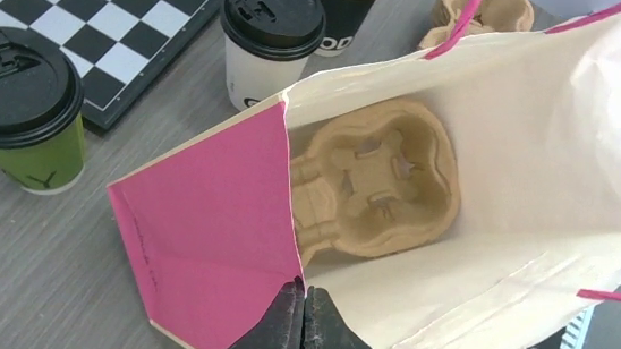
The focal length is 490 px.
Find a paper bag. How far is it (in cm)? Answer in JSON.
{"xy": [545, 102], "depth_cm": 27.5}
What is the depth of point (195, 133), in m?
0.47
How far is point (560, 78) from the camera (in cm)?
26.1
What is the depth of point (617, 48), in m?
0.24
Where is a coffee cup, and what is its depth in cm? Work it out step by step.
Location: (272, 11)
Edges: (226, 41), (323, 33)
Size in pixels = sqrt((323 - 226)**2 + (41 - 33)**2) = 97 px
Real size ~ 8.1 cm
Depth = focal length * real size / size in pixels = 490 * 8.1 / 97 = 40.9 cm
